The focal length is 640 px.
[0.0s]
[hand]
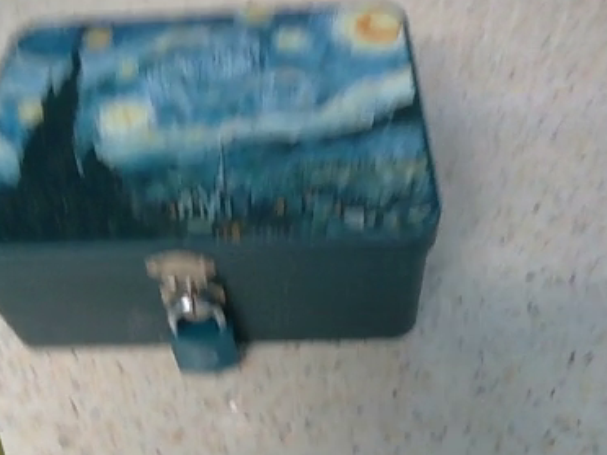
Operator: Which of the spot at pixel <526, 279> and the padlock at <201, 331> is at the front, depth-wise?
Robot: the padlock at <201, 331>
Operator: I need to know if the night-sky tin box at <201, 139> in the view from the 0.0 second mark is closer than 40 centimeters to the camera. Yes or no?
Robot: yes
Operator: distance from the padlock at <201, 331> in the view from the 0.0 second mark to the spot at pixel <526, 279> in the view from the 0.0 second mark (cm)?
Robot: roughly 14.0 centimeters
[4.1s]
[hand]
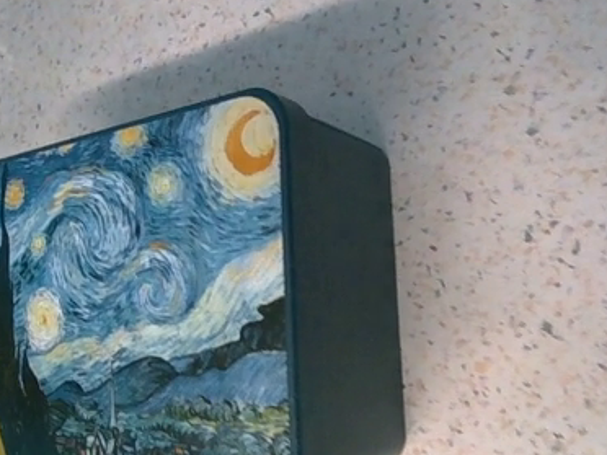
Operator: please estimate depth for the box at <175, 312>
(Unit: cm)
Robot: roughly 20.4 centimeters
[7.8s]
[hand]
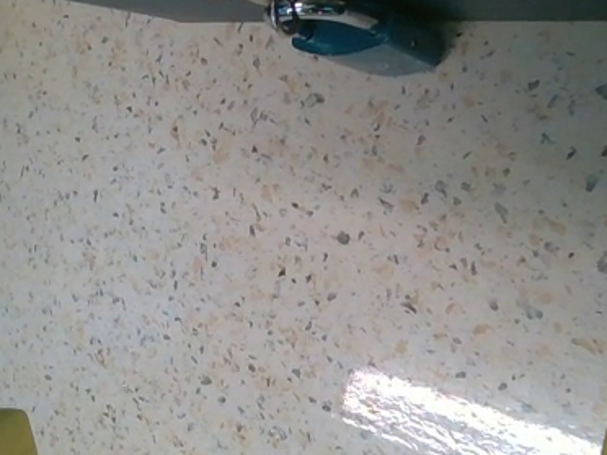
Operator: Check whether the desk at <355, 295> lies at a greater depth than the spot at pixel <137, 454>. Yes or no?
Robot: no
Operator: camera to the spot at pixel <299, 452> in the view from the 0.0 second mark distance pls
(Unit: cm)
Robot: roughly 23.8 centimeters
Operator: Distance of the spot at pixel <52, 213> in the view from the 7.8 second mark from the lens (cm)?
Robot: roughly 24.2 centimeters
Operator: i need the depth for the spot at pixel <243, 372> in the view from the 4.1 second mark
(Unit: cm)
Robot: roughly 18.8 centimeters
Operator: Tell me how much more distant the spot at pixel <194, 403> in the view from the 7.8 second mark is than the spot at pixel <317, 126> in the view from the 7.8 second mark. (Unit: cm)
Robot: roughly 3.9 centimeters
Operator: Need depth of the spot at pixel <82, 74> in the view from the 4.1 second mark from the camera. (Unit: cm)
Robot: roughly 36.4 centimeters
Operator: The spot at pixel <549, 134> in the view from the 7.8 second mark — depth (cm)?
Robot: roughly 13.2 centimeters
